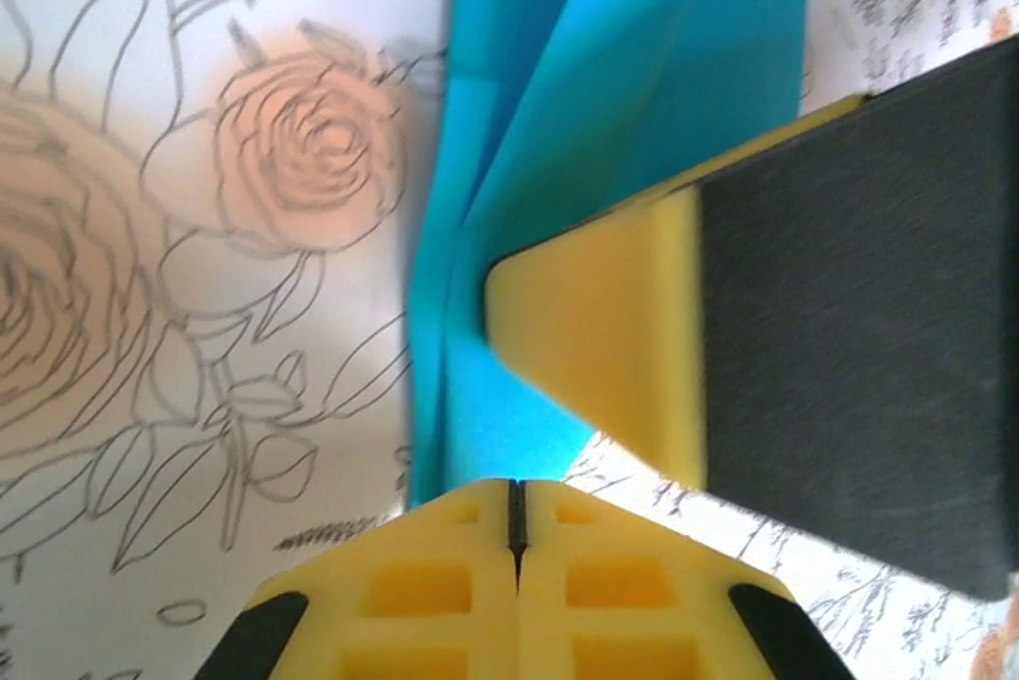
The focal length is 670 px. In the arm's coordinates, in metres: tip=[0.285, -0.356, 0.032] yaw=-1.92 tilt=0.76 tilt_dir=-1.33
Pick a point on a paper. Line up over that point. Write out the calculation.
Paper: at (197, 37)
Spot straight below the gripper: (458, 482)
Offset right in the image ≈ -0.036 m
Offset up in the image ≈ 0.063 m
Image right, in the arm's axes = (cos(yaw), sin(yaw)) = (cos(-1.92), sin(-1.92)) = (-0.342, -0.940)
Image up, in the arm's axes = (-sin(yaw), cos(yaw)) = (0.940, -0.342)
Move = offset right × image right + offset up × image up = -0.036 × (-0.342, -0.940) + 0.063 × (0.940, -0.342) = (0.072, 0.012) m
Target = tip + move = (0.285, -0.356) + (0.072, 0.012) = (0.357, -0.344) m
Distance to move = √(0.072² + 0.012²) = 0.073 m
Lined up already (within 0.02 m)? 0.073 ≥ 0.02, so no
